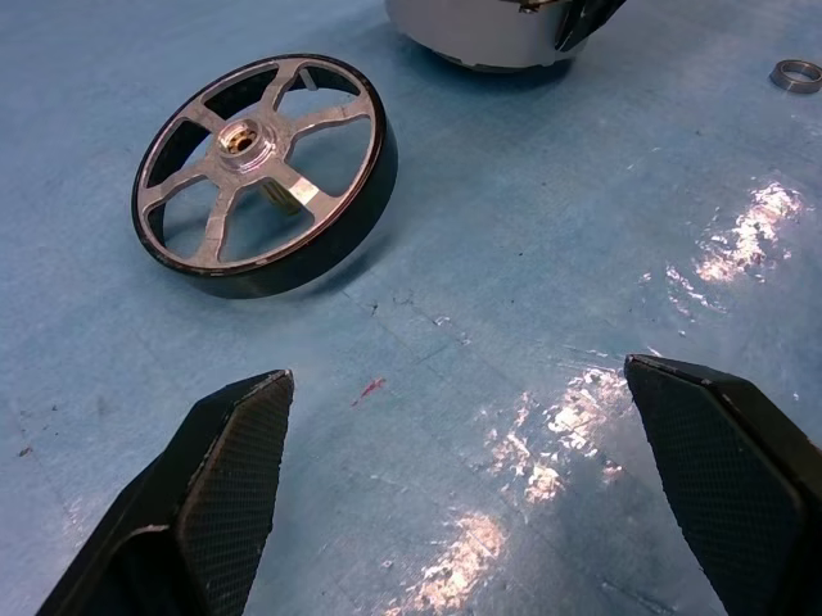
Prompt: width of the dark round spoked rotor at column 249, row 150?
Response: 7.6 centimetres

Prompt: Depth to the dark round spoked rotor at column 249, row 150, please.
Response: 13.5 centimetres

